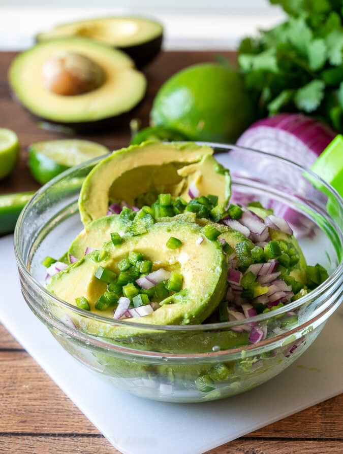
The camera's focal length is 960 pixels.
**Question:** How far back from the lens is point (242, 166)? Report lengths in centimetres. Just the number.
**Answer:** 56.4

**Question:** I'd like the distance from the camera to the lime wedge located at (60, 156). Report lengths in centimetres. Just the number.
**Answer:** 64.6

**Question:** What is the distance between the camera and the green avocado located at (155, 249)? Report lengths in centimetres. Just the number.
**Answer:** 44.5

**Question:** Does point (270, 223) lie beyond 96 cm of the camera?
**Answer:** No

**Question:** How far is point (221, 368) away from the lime wedge located at (60, 156)? Report lengths in centimetres. Just the number.
**Answer:** 25.9

**Question:** What's the length of the vector from the green avocado located at (155, 249) to point (242, 166)? Report lengths in centimetres. Just the number.
**Answer:** 13.7

